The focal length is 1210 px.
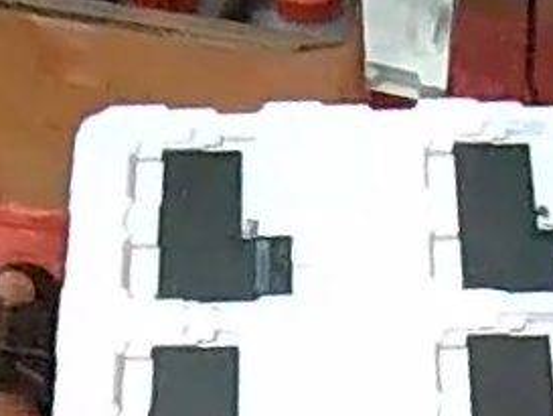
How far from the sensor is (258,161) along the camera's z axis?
23.36 inches

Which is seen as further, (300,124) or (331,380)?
(300,124)

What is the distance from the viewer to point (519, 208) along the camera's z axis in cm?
57.1

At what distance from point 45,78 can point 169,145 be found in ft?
1.092

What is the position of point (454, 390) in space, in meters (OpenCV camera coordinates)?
(0.079, 0.081, 0.533)

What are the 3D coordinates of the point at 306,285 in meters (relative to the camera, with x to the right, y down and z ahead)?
(0.014, 0.036, 0.561)

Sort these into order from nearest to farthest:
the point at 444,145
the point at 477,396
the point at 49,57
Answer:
the point at 477,396 → the point at 444,145 → the point at 49,57

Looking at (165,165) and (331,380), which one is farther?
(165,165)

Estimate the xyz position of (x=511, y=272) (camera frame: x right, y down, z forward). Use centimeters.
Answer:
(10.9, 3.0, 55.6)

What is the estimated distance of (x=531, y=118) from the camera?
58.5 cm

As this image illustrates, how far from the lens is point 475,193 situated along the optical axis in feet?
1.892

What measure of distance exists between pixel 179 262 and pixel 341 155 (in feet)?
0.308

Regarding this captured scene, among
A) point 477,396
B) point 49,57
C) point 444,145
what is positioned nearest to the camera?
point 477,396

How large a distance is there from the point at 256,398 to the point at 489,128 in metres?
0.173

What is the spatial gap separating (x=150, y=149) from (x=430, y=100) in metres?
0.138

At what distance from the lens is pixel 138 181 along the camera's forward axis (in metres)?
0.590

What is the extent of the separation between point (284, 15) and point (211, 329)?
1.199 ft

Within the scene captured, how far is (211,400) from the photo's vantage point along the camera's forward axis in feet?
1.775

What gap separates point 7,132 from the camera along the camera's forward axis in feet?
3.048

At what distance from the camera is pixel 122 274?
56.5 cm

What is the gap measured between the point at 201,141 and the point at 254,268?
71 mm

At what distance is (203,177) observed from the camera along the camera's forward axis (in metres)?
0.593
